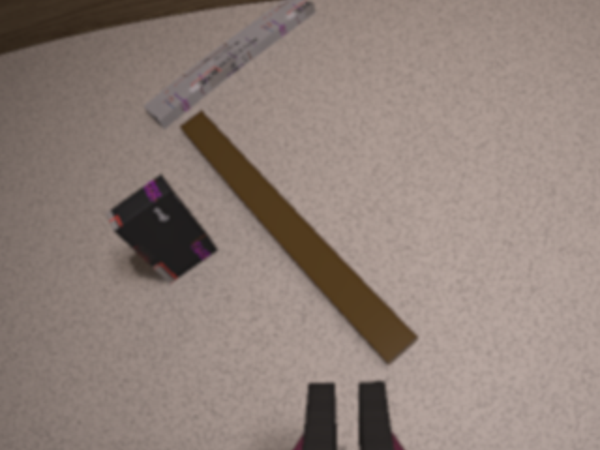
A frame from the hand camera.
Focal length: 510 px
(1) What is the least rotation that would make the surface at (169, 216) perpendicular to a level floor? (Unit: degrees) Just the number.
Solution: 0
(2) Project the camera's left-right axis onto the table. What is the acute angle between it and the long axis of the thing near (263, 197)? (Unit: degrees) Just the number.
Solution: 53
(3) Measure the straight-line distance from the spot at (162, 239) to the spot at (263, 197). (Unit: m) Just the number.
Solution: 0.082
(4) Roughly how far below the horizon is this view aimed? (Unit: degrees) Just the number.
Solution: 58
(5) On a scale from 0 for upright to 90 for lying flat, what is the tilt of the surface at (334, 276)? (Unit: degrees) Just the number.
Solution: 90
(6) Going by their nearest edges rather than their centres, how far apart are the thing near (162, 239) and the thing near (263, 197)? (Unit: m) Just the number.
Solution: 0.034
